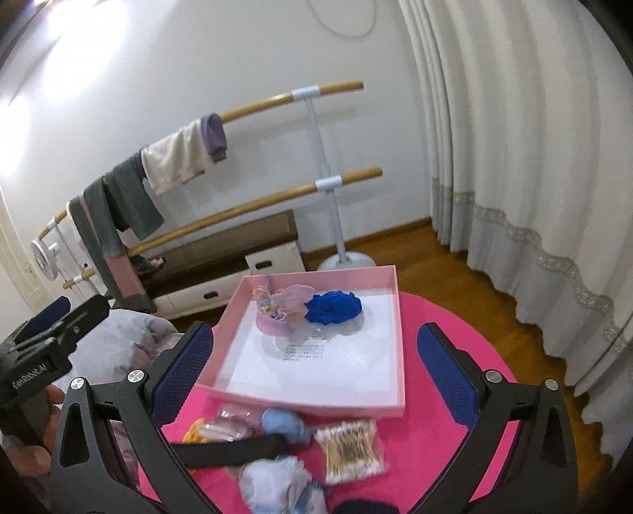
How far do you reckon the black strap @ (234, 449) is from the pink organza pouch @ (287, 300) in inches? 10.1 inches.
How far do you reckon the light blue soft ball @ (285, 425) is from the spot at (370, 157) in inches? 61.7 inches.
How far do you reckon the spot at (484, 110) is from the shallow pink box @ (390, 407) in inches? 46.9 inches.
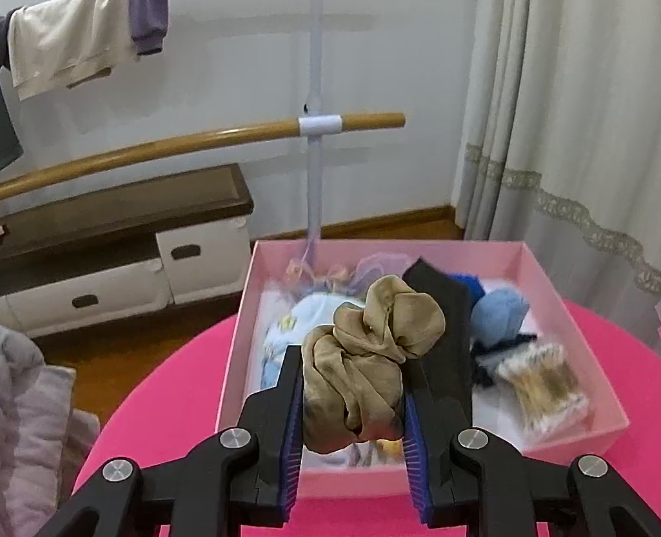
How far do you reckon the spot at (17, 383) is from the tan scrunchie @ (367, 358) in inches? 23.8 inches.
How far do you reckon the spot at (199, 410) is from the spot at (115, 54) in inches? 37.2 inches.
How far do you reckon the spot at (627, 398) is from the spot at (51, 295) in inches? 56.3 inches.
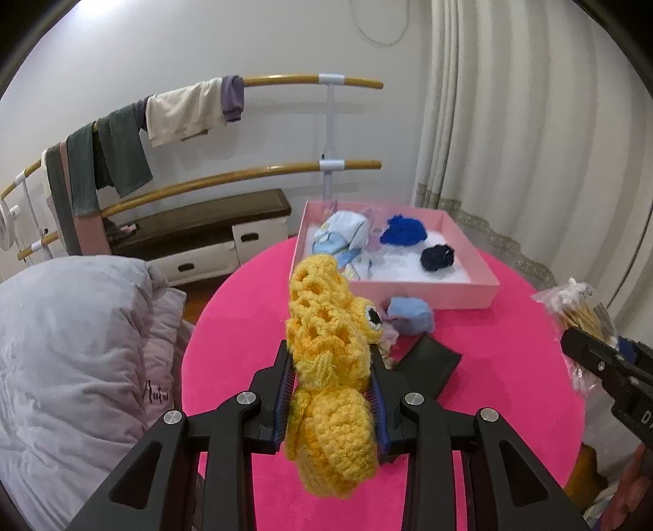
How far do you reckon the clothes rail @ (285, 80) is from the yellow crocheted toy @ (326, 351) in inches? 52.7 inches.
How far do you reckon the spot at (262, 216) is from the spot at (423, 146) in inches? 47.8 inches.
How far do you reckon the pink round table @ (509, 367) is from the pink box @ (469, 292) in inches? 4.5 inches.
